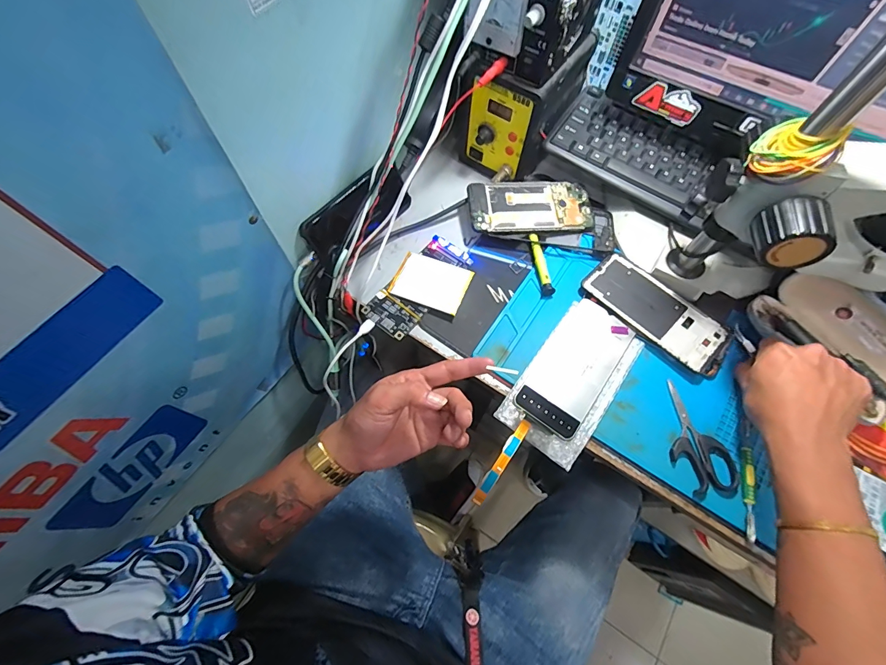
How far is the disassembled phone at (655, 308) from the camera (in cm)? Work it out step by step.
Edges: (595, 268), (722, 359)
Real size across the line of sight ~ 18.3 cm
Apparent size = sqrt((722 - 595)**2 + (359 - 268)**2) = 156 px
Focal length ~ 390 px
Depth = focal length * real size / apparent size = 390 * 18.3 / 156 = 45.8 cm
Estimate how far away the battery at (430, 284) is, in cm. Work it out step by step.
Edges: (396, 271), (464, 295)
Real size across the line of sight ~ 8.8 cm
Apparent size = sqrt((464 - 396)**2 + (295 - 271)**2) = 72 px
Depth = focal length * real size / apparent size = 390 * 8.8 / 72 = 47.7 cm
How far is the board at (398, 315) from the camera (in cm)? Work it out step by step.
Edges: (372, 297), (414, 327)
Real size across the line of sight ~ 6.1 cm
Apparent size = sqrt((414 - 372)**2 + (327 - 297)**2) = 52 px
Depth = focal length * real size / apparent size = 390 * 6.1 / 52 = 45.8 cm
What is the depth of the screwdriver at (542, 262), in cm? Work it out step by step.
Edges: (532, 233), (549, 297)
Real size across the line of sight ~ 8.2 cm
Apparent size = sqrt((549 - 532)**2 + (297 - 233)**2) = 66 px
Depth = focal length * real size / apparent size = 390 * 8.2 / 66 = 48.5 cm
